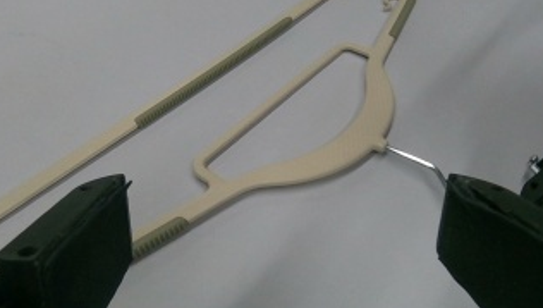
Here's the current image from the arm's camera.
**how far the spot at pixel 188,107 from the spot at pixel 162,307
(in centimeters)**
12.5

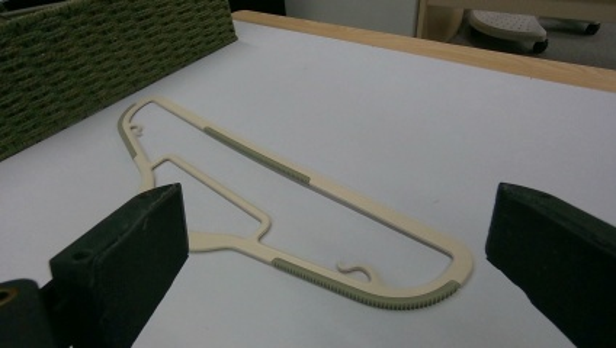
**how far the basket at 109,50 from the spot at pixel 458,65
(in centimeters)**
43.1

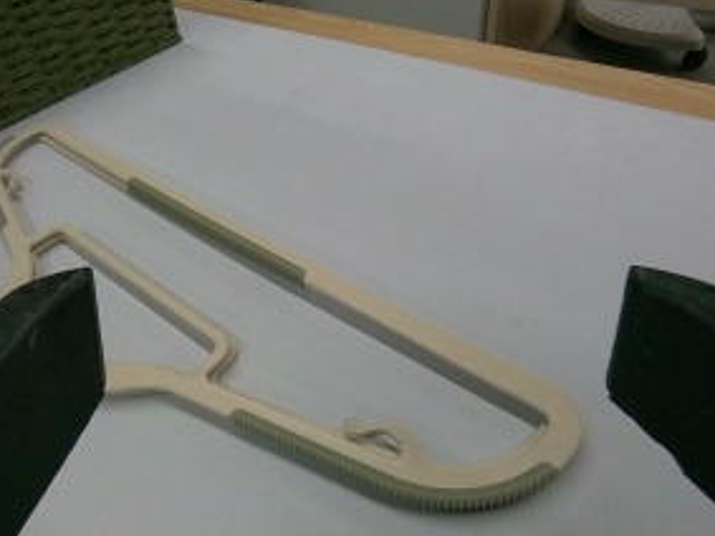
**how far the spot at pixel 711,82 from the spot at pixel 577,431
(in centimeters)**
175.2

